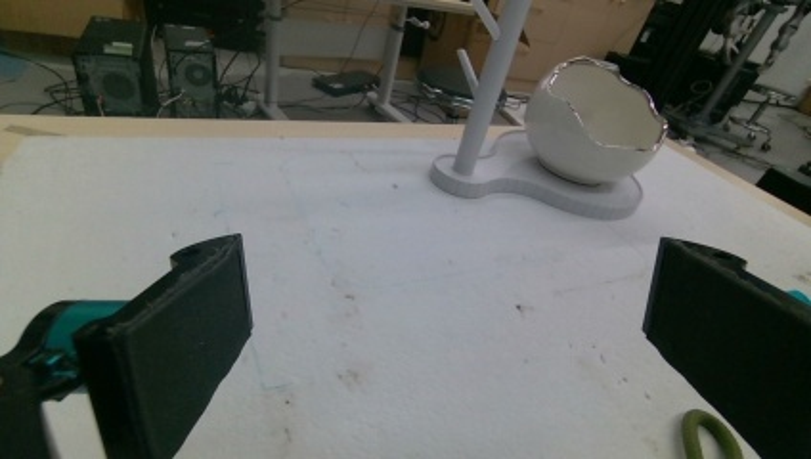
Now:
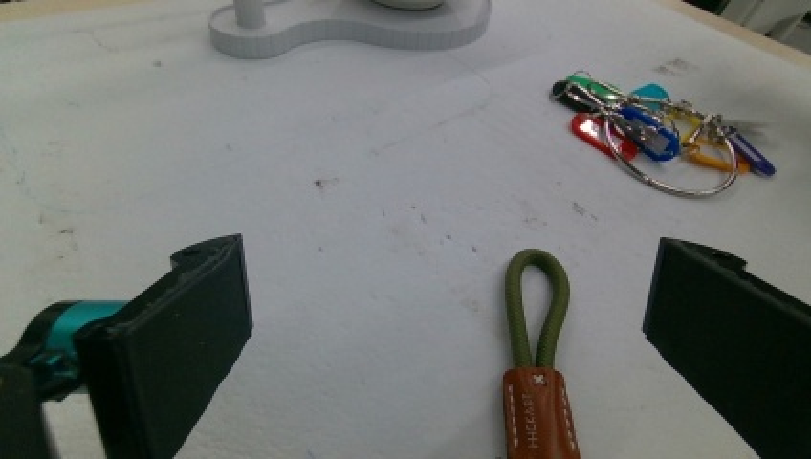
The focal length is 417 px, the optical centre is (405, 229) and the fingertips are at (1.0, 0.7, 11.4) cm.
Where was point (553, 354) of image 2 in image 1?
out of view
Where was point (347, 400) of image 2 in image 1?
out of view
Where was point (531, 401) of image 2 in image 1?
out of view
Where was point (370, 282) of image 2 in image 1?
[566, 399]
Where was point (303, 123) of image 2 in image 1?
[501, 256]
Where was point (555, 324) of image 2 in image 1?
out of view
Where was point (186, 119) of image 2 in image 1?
[418, 233]
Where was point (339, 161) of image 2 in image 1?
[532, 293]
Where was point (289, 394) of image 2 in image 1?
out of view
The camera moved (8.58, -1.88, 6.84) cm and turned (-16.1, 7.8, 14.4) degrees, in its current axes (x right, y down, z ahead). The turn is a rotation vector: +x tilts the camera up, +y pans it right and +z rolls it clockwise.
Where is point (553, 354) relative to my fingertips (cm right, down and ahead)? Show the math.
Match in image 1: out of view, so can't triangulate
Depth ≈ 16.9 cm
Right of the camera = (x - centre x) · depth / focal length = (553 - 405) · 16.9 / 417 = 6.0 cm
Down from the camera = (y - centre y) · depth / focal length = (354 - 229) · 16.9 / 417 = 5.1 cm
From the fingertips = (right, down, depth) - fingertips = (6.0, 5.1, 16.9) - (1.0, 0.7, 11.4) = (5.0, 4.4, 5.5) cm
Between the fingers? no
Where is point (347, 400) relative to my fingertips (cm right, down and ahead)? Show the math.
Match in image 1: out of view, so can't triangulate
Depth ≈ 15.6 cm
Right of the camera = (x - centre x) · depth / focal length = (347 - 405) · 15.6 / 417 = -2.2 cm
Down from the camera = (y - centre y) · depth / focal length = (400 - 229) · 15.6 / 417 = 6.4 cm
From the fingertips = (right, down, depth) - fingertips = (-2.2, 6.4, 15.6) - (1.0, 0.7, 11.4) = (-3.2, 5.7, 4.2) cm
Between the fingers? no
